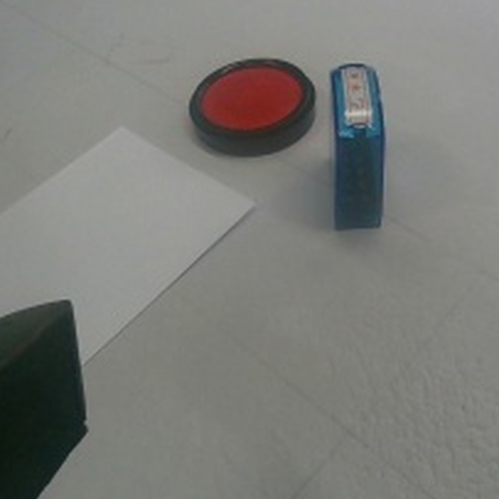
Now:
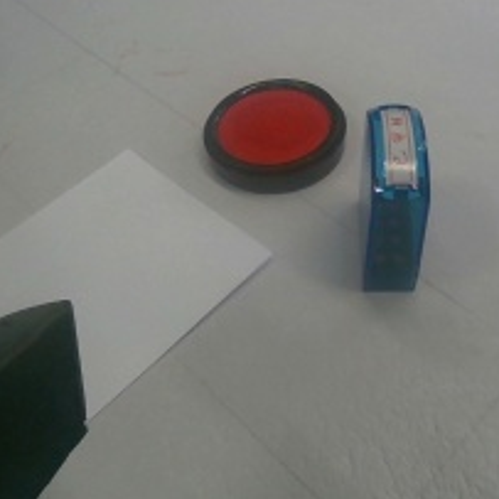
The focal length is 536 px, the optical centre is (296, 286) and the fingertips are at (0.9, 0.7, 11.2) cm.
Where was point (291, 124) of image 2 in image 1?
[266, 94]
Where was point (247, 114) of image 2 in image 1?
[227, 89]
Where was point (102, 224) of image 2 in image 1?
[101, 190]
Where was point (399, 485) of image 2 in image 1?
[372, 380]
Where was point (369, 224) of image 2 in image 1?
[336, 164]
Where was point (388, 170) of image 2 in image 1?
[348, 117]
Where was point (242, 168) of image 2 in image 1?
[223, 133]
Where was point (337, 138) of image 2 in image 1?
[308, 106]
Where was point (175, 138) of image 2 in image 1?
[163, 115]
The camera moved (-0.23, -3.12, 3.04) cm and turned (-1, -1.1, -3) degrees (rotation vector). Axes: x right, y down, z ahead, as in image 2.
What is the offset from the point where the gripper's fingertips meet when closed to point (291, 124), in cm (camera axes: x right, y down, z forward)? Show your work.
Match in image 1: (266, 94)
Lens distortion: small
Without the rotation = (266, 94) rotated by (1, 1.1, 3) degrees = (287, 82)
Disparity in y = 82 - 124 = -42 px
Pixels from centre = 82 - 286 = -204 px
Depth = (focal length * move down - pixels from centre * move ahead) / disparity = (536 * (-3.12) - (-204) * 3.04) / (-42) = (-1672.32 - (-620.16)) / (-42) = -1052.16 / (-42) = 25.1 cm
Right of the camera = (x - centre x) * depth / focal length = (291 - 296) * 25.1 / 536 = -0.2 cm
Down from the camera = (y - centre y) * depth / focal length = (124 - 286) * 25.1 / 536 = -7.6 cm
Offset = (right, down, depth) - fingertips = (-0.2, -7.6, 25.1) - (0.9, 0.7, 11.2) = (-1.1, -8.3, 13.9) cm
Between the fingers? no
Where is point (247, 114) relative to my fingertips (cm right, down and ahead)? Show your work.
Match in image 1: (227, 89)
Lens distortion: small
Without the rotation = (227, 89) rotated by (1, 1.1, 3) degrees = (248, 76)
Disparity in y = 76 - 114 = -38 px
Pixels from centre = 76 - 286 = -210 px
Depth = (focal length * move down - pixels from centre * move ahead) / disparity = (536 * (-3.12) - (-210) * 3.04) / (-38) = (-1672.32 - (-638.4)) / (-38) = -1033.92 / (-38) = 27.2 cm
Right of the camera = (x - centre x) * depth / focal length = (247 - 296) * 27.2 / 536 = -2.5 cm
Down from the camera = (y - centre y) * depth / focal length = (114 - 286) * 27.2 / 536 = -8.7 cm
Offset = (right, down, depth) - fingertips = (-2.5, -8.7, 27.2) - (0.9, 0.7, 11.2) = (-3.4, -9.4, 16.0) cm
Between the fingers? no
